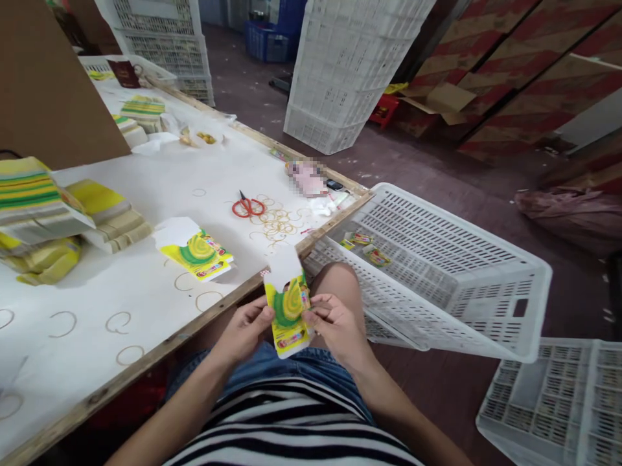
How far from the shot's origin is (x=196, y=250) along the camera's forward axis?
34.5 centimetres

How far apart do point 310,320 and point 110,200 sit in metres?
0.467

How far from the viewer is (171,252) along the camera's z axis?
338 mm

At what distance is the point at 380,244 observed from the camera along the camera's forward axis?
96.3 cm

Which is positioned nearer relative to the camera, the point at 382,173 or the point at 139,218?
the point at 139,218

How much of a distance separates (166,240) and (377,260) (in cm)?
73.2

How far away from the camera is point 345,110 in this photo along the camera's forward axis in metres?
1.454

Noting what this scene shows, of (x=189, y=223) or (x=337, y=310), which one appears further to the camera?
(x=189, y=223)

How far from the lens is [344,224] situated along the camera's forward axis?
0.978 metres

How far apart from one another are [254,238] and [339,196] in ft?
0.975

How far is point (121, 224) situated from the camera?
350mm

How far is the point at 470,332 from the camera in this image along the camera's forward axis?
19.90 inches

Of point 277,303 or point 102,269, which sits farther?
point 102,269

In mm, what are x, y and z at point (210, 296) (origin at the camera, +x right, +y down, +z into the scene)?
(-186, 156, 361)

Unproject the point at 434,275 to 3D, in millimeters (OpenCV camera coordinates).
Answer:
(513, 239, 935)

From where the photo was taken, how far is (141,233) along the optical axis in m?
0.381

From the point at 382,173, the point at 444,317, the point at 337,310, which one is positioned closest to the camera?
the point at 337,310

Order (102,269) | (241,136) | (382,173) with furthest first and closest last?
1. (382,173)
2. (241,136)
3. (102,269)

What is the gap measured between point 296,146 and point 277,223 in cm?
176.3

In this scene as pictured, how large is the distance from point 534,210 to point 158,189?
2.641m

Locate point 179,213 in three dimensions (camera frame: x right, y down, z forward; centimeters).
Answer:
(-30.6, -6.0, 45.2)

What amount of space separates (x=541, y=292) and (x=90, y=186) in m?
1.161

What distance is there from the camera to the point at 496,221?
1786 millimetres
